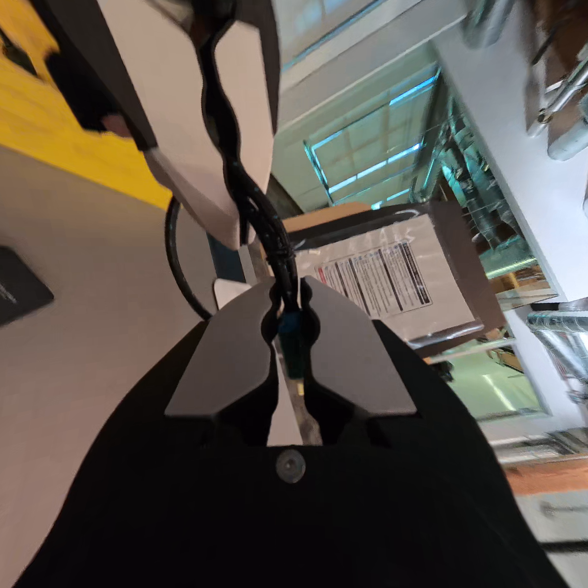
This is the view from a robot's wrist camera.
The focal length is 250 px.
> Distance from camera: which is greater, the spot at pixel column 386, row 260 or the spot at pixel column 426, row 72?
The spot at pixel column 426, row 72
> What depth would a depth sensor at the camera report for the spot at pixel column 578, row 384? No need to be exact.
3.0 m
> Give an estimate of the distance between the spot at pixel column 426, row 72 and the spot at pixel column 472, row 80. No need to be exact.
1.4 m
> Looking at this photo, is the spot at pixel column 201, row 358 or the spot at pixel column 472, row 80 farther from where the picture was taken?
The spot at pixel column 472, row 80
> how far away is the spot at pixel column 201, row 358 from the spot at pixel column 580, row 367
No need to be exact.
4.0 m
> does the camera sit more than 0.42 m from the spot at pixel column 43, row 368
No
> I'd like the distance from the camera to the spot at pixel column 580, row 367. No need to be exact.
2.6 m
